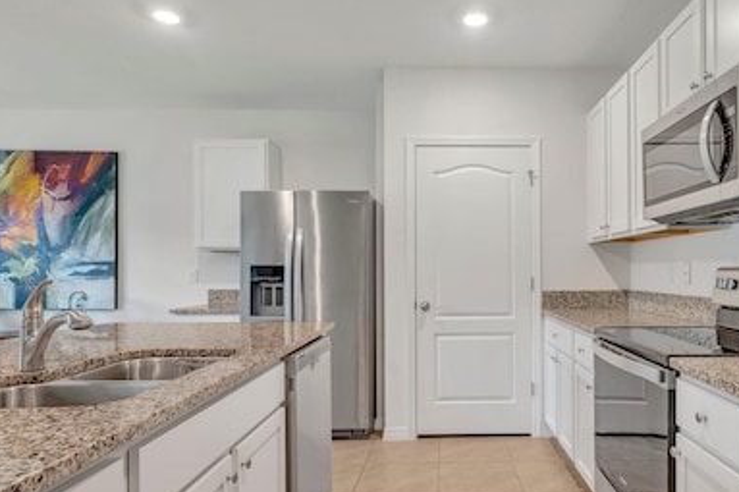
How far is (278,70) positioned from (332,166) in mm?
1073

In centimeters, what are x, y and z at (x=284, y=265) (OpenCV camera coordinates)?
(-54, 14, 372)

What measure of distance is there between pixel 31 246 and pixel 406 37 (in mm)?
3628

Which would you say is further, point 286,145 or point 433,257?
point 286,145

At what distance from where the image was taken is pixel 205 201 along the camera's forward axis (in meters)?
4.41

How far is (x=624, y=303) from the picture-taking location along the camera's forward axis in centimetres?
327

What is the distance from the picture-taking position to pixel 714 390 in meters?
1.18

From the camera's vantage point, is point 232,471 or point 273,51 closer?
point 232,471

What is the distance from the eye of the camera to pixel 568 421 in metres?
2.64

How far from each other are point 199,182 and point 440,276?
6.94ft

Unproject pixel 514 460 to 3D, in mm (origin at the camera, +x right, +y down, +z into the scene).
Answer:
(859, 1259, 2940)

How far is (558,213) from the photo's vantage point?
3380mm

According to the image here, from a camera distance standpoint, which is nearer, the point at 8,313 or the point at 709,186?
the point at 709,186

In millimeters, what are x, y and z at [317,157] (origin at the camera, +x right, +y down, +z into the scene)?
(-400, -754, 4702)

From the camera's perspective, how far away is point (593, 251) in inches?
131

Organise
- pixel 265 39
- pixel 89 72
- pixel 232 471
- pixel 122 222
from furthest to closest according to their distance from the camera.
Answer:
pixel 122 222
pixel 89 72
pixel 265 39
pixel 232 471

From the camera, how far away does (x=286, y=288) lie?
3643mm

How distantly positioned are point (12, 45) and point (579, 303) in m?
3.86

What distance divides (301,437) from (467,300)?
1.73 meters

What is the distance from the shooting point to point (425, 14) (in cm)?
283

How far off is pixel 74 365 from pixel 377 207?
2401 millimetres

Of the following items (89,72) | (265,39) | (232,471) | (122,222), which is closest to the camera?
(232,471)

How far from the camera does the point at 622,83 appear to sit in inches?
104
